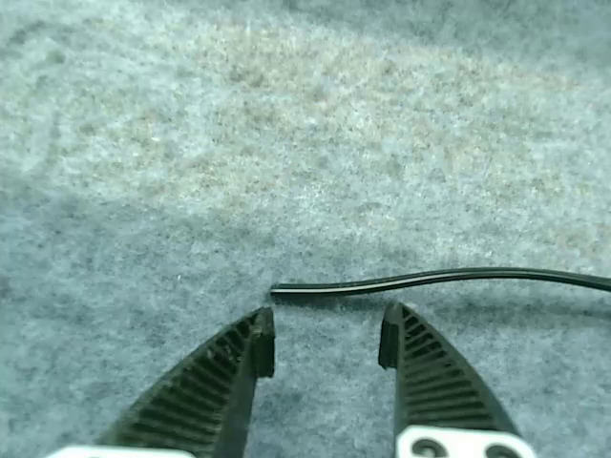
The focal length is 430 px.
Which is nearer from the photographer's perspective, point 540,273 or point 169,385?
point 169,385

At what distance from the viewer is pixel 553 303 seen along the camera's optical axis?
0.148m

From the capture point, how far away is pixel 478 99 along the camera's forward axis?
0.527ft

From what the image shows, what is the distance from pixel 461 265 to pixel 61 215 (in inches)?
5.25

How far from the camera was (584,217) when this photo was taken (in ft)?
0.508

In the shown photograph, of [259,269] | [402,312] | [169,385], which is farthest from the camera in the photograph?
[259,269]

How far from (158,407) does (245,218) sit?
7.2 cm

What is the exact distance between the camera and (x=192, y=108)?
0.493 ft

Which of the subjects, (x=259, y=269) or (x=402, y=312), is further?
(x=259, y=269)

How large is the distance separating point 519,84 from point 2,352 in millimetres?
198

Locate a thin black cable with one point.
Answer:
(439,279)

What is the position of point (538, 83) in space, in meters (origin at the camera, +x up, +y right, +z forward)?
(0.056, 0.084, 0.164)

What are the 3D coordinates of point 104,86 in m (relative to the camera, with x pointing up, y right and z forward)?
(0.050, -0.073, 0.149)

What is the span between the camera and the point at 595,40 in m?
0.170

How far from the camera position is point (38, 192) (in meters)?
0.140

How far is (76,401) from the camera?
130mm

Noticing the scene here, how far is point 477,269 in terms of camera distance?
0.143 metres

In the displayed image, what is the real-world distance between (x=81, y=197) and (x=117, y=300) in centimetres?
3.6
